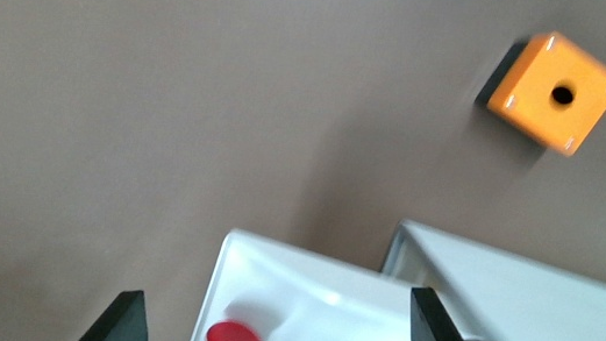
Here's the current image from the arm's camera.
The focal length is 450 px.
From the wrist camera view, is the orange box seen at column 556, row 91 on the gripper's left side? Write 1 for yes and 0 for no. 0
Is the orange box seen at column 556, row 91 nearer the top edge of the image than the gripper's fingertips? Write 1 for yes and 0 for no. 1
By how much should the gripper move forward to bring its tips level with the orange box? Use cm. approximately 22.6 cm
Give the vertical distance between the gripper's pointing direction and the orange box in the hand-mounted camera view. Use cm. up 7.0 cm
